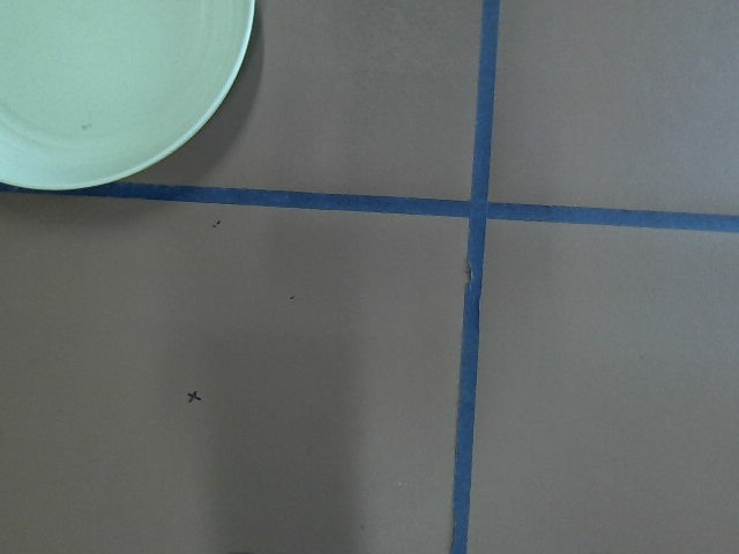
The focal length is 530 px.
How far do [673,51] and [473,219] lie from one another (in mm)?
157

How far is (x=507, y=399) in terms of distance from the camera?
32.1cm

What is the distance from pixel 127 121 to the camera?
325 millimetres

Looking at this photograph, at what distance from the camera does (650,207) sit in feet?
1.05

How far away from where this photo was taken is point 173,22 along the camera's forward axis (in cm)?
32.6

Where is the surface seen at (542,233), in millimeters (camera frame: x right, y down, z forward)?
(103, -25, 321)

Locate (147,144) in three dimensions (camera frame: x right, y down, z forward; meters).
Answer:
(-0.131, -0.077, 0.314)

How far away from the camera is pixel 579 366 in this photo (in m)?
0.32

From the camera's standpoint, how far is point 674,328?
1.043 ft

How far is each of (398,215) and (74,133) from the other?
20.5 centimetres

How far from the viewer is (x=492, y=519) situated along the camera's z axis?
32.0cm

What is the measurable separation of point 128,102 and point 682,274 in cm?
35.0

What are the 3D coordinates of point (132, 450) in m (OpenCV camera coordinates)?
(-0.147, 0.108, 0.328)

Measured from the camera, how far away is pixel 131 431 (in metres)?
0.33

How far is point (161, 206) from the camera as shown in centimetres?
33.0

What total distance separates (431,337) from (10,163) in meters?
0.27

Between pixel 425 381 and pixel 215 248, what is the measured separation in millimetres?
152

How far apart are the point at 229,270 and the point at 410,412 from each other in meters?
0.14
